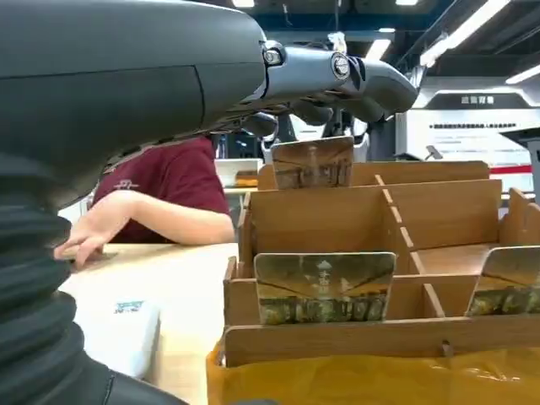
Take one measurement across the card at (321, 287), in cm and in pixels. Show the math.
True size ≈ 5.3 cm
Opposite edges: (257, 289), (390, 285)
Size in pixels = √((390 - 257)² + (289 - 285)²) = 133 px
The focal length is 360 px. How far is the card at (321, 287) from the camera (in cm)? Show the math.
Depth = focal length × true size / size in pixels = 360 × 5.3 / 133 = 14.3 cm
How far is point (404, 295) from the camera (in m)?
0.179
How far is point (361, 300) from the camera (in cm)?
14.9
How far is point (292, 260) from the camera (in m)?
0.135
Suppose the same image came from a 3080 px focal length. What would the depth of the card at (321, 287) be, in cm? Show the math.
Depth = focal length × true size / size in pixels = 3080 × 5.3 / 133 = 122.7 cm
